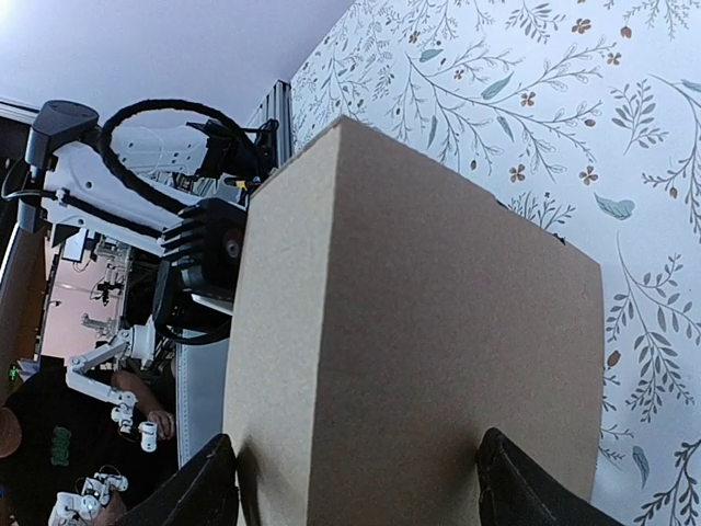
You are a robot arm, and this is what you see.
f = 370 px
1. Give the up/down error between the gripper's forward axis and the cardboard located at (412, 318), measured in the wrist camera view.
Up 3.8 cm.
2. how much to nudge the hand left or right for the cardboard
Right 1.3 cm.
